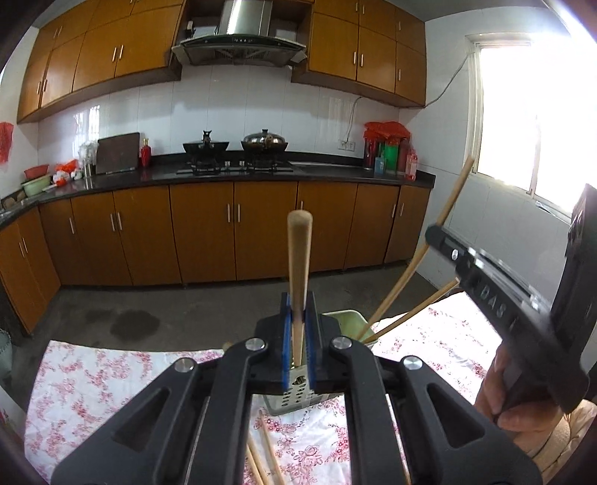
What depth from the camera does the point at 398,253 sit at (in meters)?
1.812

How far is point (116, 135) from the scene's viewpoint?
4.042 feet

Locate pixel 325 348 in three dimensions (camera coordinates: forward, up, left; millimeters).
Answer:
(77, -38, -10)

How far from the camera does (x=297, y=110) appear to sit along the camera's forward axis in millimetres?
1616

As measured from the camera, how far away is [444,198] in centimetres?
152.0

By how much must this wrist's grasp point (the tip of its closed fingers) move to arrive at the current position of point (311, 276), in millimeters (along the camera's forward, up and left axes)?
(1584, -211, -110)

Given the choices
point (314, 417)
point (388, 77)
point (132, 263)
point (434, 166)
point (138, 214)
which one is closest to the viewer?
point (314, 417)

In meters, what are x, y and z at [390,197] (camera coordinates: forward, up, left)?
(1.541, 0.330, -0.677)

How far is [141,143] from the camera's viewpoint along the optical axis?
4.416ft

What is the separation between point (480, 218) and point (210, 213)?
5.807ft

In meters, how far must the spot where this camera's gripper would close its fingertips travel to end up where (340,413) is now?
0.262

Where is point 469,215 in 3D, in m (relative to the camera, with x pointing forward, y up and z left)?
(1.303, 0.205, -1.247)

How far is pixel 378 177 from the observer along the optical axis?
4.975 feet

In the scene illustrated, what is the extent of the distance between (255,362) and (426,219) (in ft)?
6.609

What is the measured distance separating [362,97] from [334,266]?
150.9cm

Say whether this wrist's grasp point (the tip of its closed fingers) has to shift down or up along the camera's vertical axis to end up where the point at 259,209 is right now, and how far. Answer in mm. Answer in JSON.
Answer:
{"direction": "up", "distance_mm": 230}

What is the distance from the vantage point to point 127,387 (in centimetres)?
23.4

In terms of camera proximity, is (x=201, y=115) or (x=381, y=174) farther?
(x=381, y=174)

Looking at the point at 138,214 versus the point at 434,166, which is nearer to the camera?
the point at 138,214

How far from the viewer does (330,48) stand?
3.710ft

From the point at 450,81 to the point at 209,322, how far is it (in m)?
2.449

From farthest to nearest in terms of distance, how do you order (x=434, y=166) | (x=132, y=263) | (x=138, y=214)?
(x=434, y=166) → (x=132, y=263) → (x=138, y=214)

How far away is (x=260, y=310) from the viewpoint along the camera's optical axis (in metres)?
1.322

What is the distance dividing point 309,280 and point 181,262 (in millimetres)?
902

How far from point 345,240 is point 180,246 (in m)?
1.090

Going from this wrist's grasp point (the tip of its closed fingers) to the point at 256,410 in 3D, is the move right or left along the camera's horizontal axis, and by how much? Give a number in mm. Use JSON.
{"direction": "left", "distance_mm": 58}
